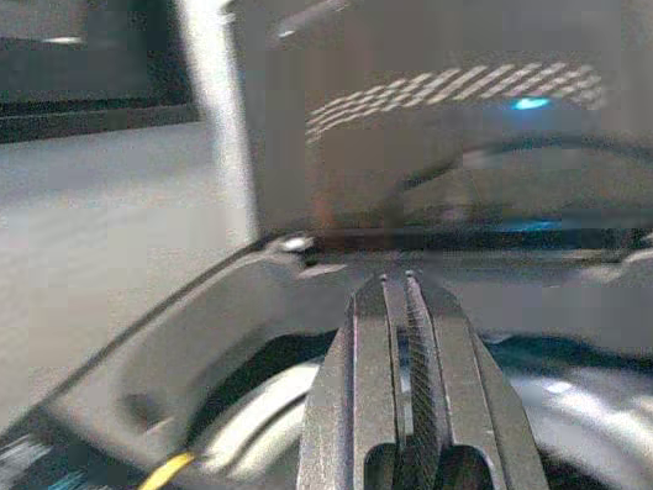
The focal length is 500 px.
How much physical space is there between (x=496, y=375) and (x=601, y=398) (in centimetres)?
37.9

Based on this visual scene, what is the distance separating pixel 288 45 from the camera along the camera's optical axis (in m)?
0.503

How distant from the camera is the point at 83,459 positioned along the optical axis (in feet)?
0.829

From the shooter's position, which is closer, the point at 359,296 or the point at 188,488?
the point at 359,296

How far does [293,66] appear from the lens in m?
0.506

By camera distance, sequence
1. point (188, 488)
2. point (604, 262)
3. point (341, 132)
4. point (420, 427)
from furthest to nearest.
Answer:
point (341, 132), point (604, 262), point (188, 488), point (420, 427)

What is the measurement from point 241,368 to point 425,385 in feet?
1.438

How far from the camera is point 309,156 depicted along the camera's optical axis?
0.526 metres

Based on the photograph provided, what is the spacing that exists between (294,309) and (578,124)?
313 mm

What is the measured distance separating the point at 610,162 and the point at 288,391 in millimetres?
359

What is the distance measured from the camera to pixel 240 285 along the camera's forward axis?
1.641ft

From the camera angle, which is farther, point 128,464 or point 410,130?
point 410,130

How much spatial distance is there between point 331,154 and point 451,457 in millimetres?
463

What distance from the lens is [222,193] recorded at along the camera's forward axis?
0.751 m

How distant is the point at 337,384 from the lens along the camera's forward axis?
7.7 centimetres

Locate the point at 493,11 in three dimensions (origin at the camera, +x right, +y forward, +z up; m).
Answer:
(0.141, 0.409, 0.198)

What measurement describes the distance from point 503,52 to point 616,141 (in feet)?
0.390

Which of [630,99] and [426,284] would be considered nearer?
[426,284]

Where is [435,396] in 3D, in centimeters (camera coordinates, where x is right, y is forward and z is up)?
(1.6, 7.5, -2.2)

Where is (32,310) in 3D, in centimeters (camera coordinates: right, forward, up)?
(-29.0, 50.7, -6.4)

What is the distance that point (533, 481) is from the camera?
0.215 ft

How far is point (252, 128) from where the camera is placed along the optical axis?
1.788 ft

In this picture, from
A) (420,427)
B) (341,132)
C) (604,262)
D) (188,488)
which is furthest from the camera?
(341,132)
